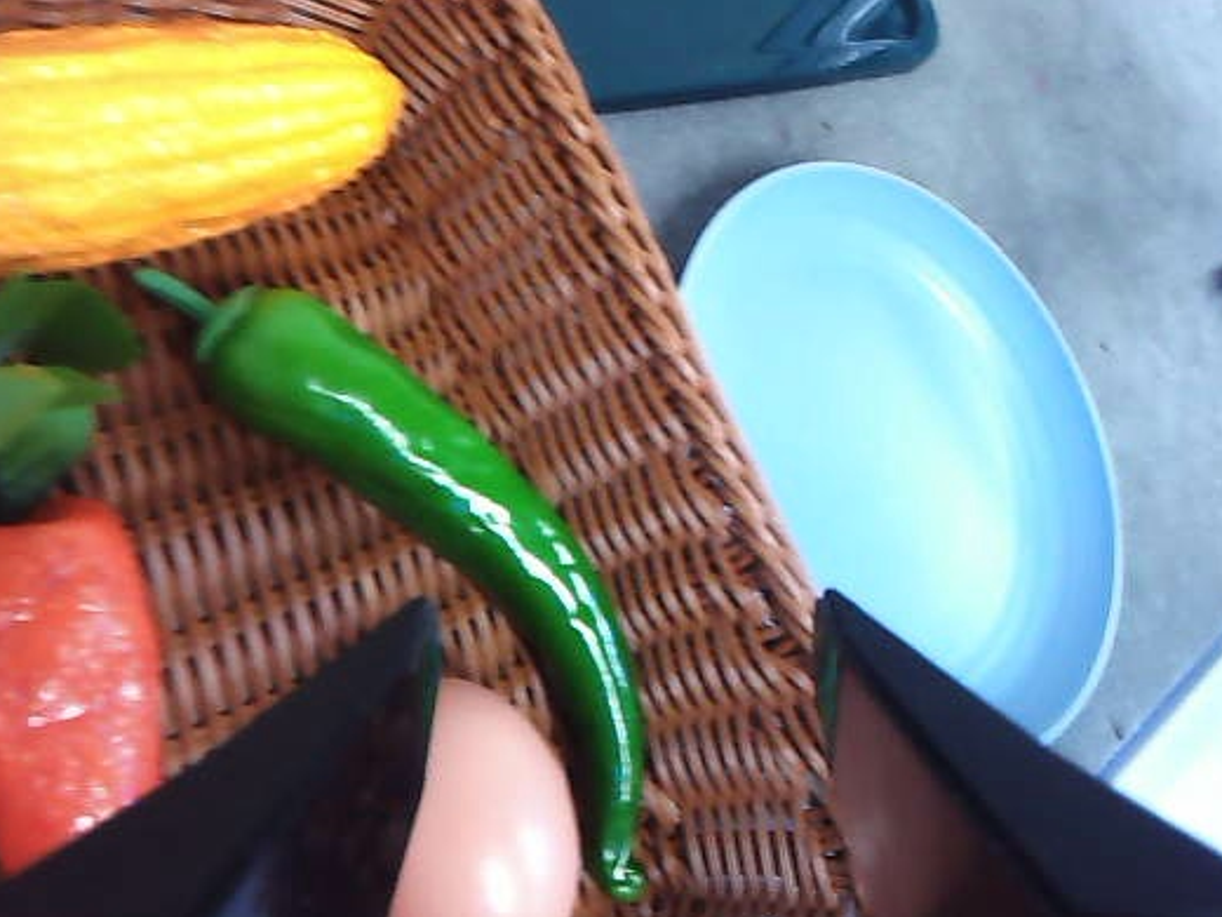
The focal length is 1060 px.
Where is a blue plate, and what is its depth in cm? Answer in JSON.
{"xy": [901, 379], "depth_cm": 39.6}
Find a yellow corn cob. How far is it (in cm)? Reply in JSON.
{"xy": [81, 144], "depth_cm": 20.2}
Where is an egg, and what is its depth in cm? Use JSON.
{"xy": [494, 847], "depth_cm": 21.6}
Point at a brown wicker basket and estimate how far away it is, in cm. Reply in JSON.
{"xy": [494, 250], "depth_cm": 27.6}
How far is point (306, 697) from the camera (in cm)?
10.0
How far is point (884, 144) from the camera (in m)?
0.439
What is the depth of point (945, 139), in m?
0.464
